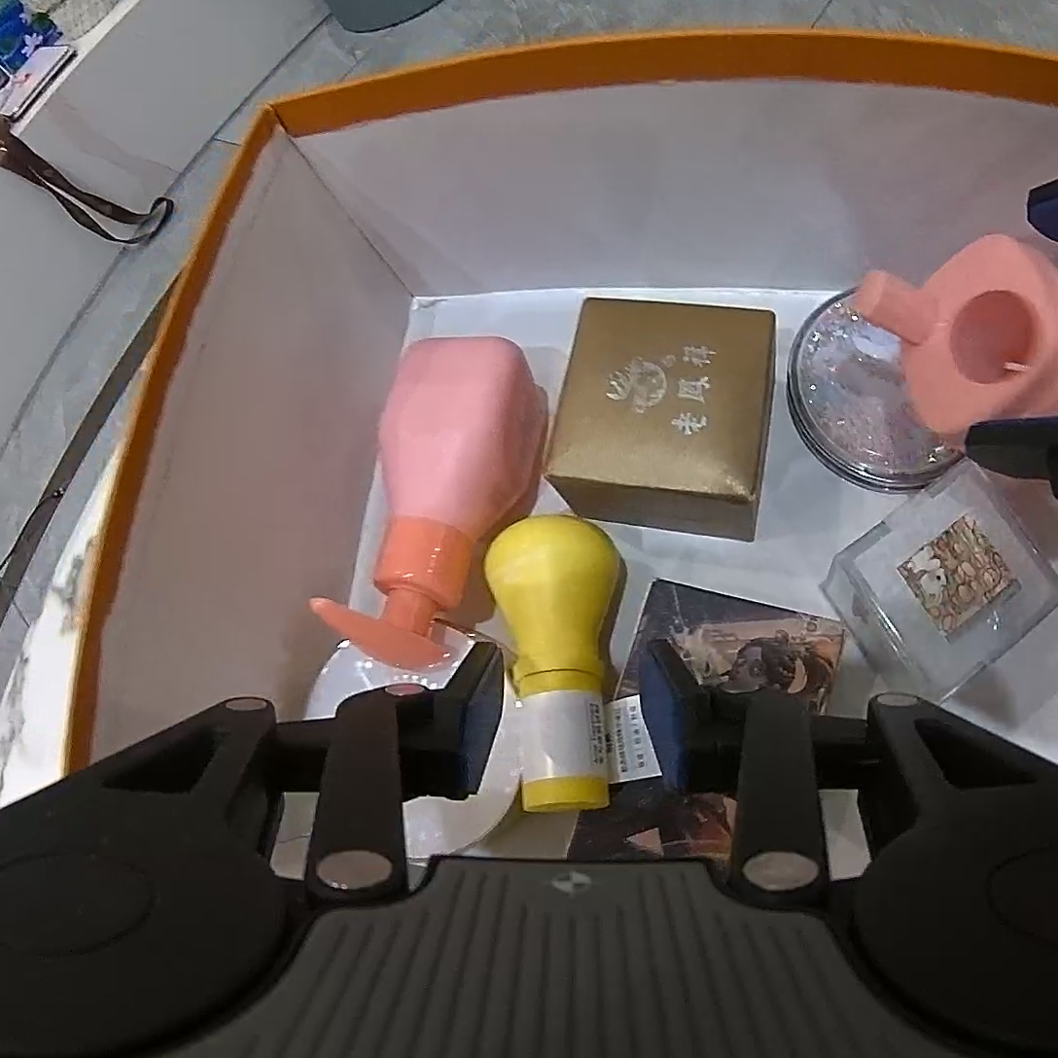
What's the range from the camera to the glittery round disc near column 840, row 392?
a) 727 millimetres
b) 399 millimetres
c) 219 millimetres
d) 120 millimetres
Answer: c)
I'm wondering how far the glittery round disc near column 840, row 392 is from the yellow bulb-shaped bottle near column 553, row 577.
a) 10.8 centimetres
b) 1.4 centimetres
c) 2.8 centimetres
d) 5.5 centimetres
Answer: a)
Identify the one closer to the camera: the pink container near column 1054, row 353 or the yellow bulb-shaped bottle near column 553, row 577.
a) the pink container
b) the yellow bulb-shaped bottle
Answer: a)
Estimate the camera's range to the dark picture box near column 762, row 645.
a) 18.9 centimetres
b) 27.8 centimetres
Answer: a)
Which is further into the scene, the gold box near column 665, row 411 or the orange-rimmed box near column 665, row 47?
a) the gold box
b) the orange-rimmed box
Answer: a)
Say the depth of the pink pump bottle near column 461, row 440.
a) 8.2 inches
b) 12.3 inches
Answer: a)
